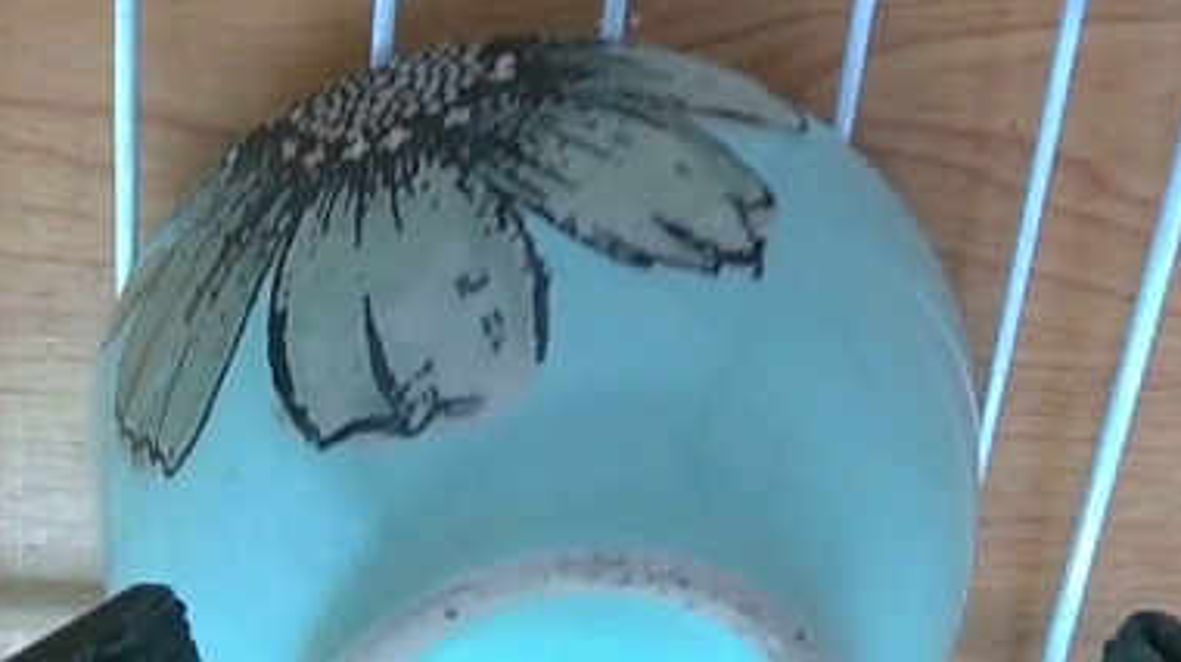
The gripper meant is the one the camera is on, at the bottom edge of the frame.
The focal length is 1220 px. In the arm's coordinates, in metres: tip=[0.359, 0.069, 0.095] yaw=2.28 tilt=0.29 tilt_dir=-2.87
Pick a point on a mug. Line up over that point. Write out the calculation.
Mug: pixel (536, 430)
Spot straight below the gripper: (651, 606)
Gap right in the image ~ -0.009 m
Gap up in the image ~ 0.013 m
Image right, in the arm's axes = (cos(yaw), sin(yaw)) = (cos(2.28), sin(2.28)) = (-0.651, 0.759)
Image up, in the arm's axes = (-sin(yaw), cos(yaw)) = (-0.759, -0.651)
Move = gap right * image right + gap up * image up = -0.009 * (-0.651, 0.759) + 0.013 * (-0.759, -0.651) = (-0.004, -0.015) m
Target = tip + move = (0.359, 0.069) + (-0.004, -0.015) = (0.355, 0.054) m
Length of the move = sqrt((-0.004)**2 + (-0.015)**2) = 0.016 m
Already lined up (within 0.02 m)? 0.016 < 0.02, so yes
